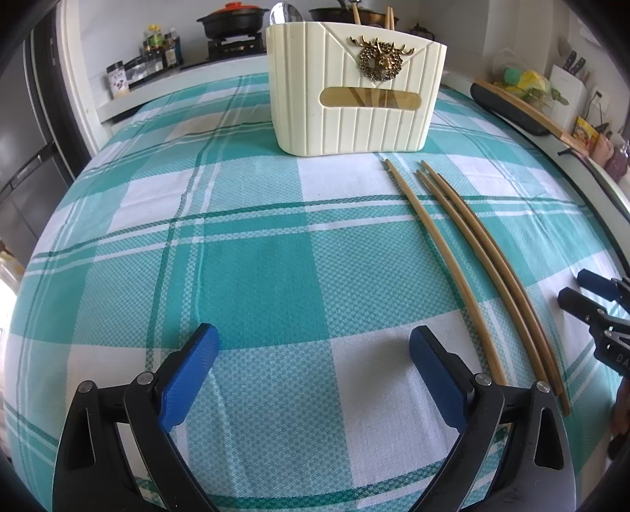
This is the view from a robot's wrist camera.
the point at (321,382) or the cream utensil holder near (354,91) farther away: The cream utensil holder near (354,91)
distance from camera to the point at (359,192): 179 mm
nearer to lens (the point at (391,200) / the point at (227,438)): The point at (227,438)
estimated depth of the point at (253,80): 428 mm
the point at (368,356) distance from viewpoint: 108 mm
